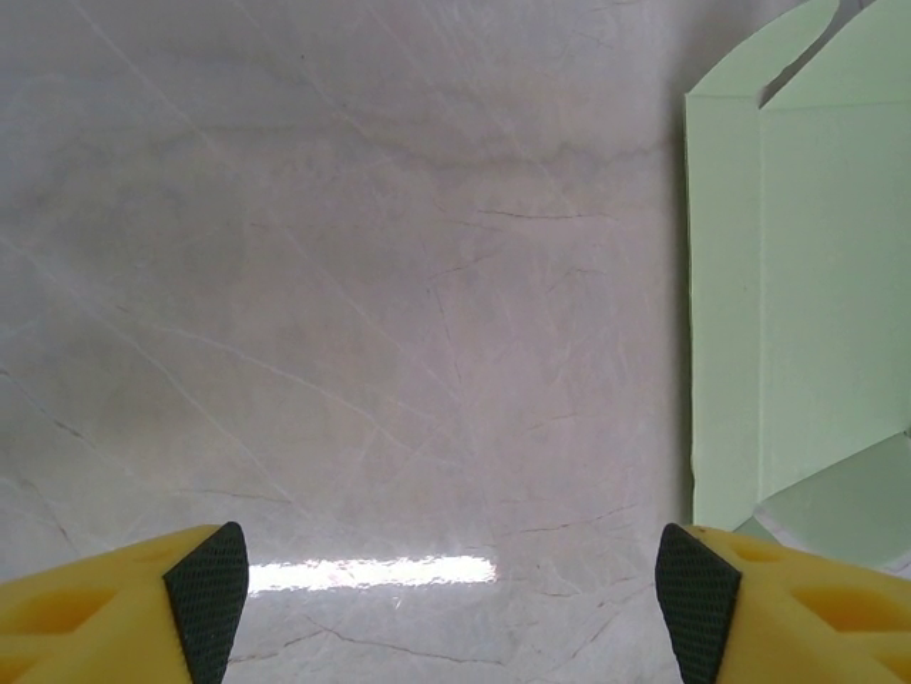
Across and up/down, how far is the pale green paper box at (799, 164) from where the TCP is pointing?
1. 11.9 cm left, then 4.5 cm up
2. 11.9 cm right, then 4.5 cm down
3. 11.9 cm right, then 4.5 cm up
4. 11.9 cm left, then 4.5 cm down
3.
Would the gripper still be short of the pale green paper box after advancing 6.5 cm in the direction it points?
1. No
2. Yes
2.
